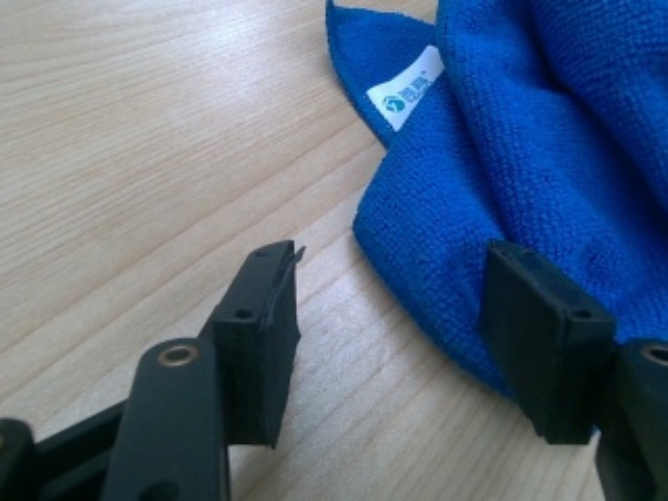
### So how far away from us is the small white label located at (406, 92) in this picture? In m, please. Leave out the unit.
0.166

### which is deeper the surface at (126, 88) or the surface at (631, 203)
surface at (126, 88)

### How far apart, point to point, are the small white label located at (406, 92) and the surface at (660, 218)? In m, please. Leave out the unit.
0.092

